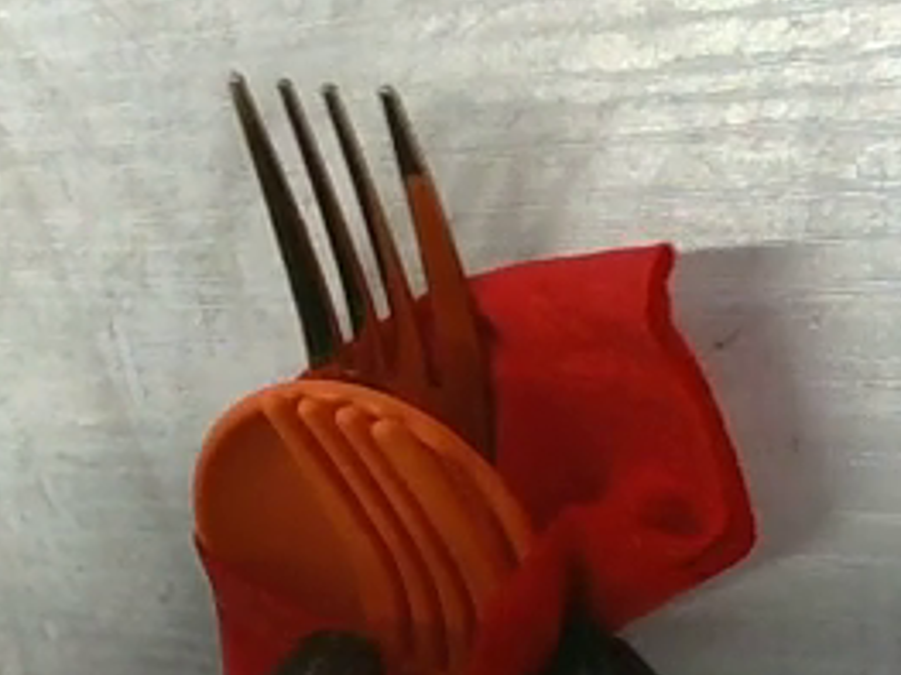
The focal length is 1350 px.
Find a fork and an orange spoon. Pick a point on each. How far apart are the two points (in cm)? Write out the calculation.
Fork: at (402, 344), depth ~ 14.0 cm
Orange spoon: at (344, 498), depth ~ 13.4 cm
Difference in the image plane ~ 1.7 cm
Depth difference = 14.0 - 13.4 = 0.6 cm
Straight-line distance = sqrt(difference in the image plane**2 + depth difference**2) = sqrt(1.7**2 + 0.6**2) = 1.8 cm
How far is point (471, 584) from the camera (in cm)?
13.1
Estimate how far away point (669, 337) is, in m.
0.129
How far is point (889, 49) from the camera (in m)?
0.121
